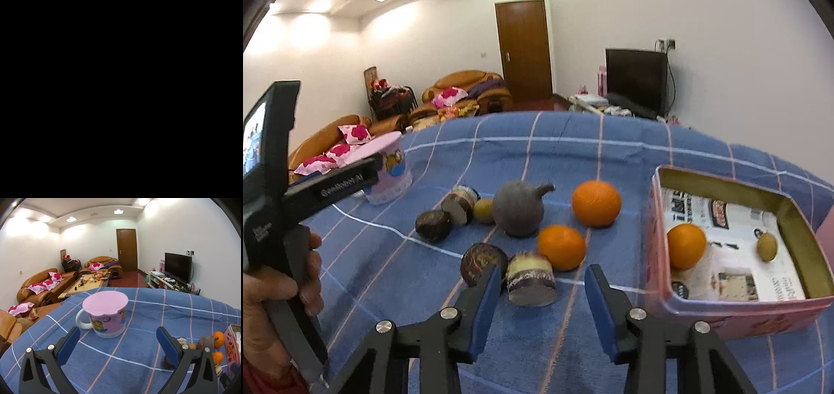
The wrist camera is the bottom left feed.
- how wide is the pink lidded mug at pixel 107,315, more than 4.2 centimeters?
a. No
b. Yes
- b
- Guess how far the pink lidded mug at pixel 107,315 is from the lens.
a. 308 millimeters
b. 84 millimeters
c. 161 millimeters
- c
